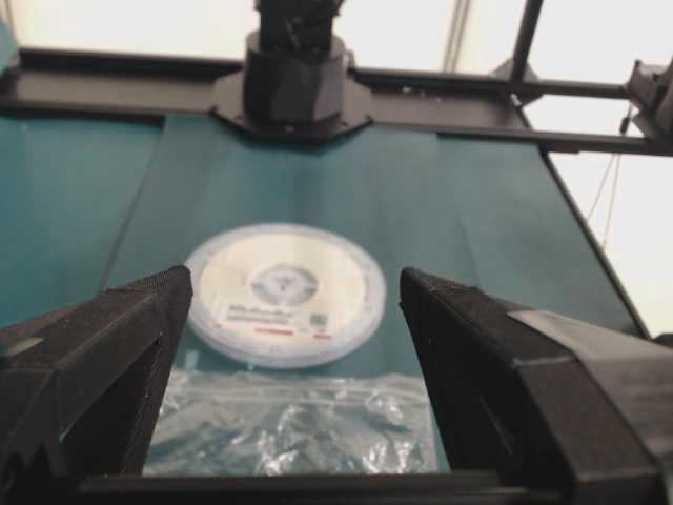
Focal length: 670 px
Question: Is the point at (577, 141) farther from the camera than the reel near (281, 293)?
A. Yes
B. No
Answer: A

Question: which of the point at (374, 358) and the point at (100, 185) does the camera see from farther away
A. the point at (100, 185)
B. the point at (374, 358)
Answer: A

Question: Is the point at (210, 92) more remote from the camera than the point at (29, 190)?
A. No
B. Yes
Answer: B

